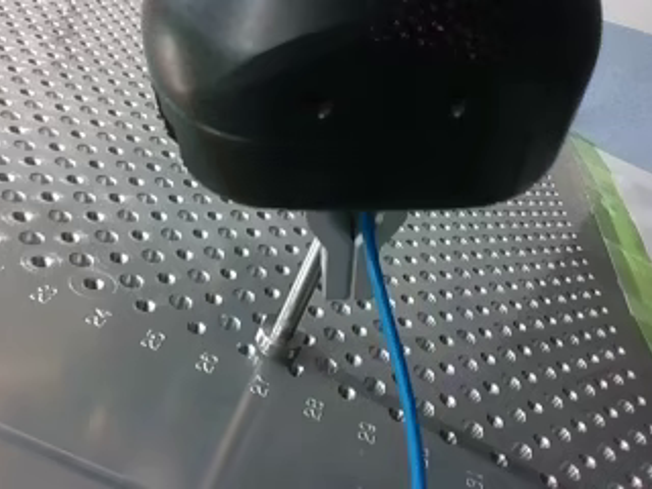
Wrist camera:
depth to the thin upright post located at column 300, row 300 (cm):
21.8
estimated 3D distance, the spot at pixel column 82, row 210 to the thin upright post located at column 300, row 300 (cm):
10.4
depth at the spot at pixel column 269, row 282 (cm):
26.4
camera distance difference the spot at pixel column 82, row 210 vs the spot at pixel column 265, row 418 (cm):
5.5
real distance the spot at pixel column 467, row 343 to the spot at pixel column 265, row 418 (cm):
12.0
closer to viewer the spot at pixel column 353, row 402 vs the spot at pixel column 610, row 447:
spot at pixel column 353, row 402
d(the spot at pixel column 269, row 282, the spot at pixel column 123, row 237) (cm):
6.3
